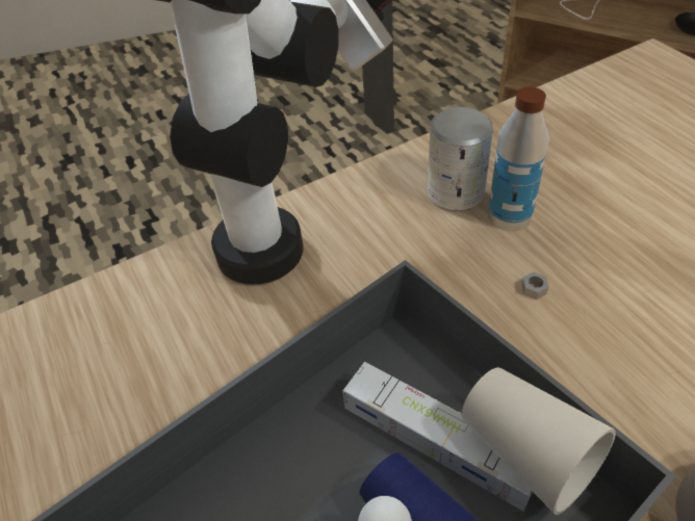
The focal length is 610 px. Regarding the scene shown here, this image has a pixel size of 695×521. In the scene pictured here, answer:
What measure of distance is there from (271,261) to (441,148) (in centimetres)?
23.6

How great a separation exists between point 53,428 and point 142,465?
0.484ft

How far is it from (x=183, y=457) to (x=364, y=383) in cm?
17.3

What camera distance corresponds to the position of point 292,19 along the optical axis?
23.19 inches

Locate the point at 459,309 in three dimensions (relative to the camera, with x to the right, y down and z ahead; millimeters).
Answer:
(106, 46, 574)

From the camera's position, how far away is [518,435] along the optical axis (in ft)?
1.523

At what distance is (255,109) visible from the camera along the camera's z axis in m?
0.579

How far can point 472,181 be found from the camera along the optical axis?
2.399 feet

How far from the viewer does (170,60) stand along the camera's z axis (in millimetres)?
2740

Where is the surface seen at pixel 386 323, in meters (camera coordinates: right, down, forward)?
(0.042, 0.068, 0.656)

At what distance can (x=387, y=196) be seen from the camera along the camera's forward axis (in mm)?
796

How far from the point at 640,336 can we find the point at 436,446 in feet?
0.859

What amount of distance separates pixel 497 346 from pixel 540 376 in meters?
0.048

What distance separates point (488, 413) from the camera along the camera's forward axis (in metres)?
0.486

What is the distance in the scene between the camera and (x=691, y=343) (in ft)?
2.025

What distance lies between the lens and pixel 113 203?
2126 mm

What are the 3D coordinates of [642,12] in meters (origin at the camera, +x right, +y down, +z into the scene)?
(0.873, -0.732, 1.763)

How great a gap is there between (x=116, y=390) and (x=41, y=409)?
7.3cm
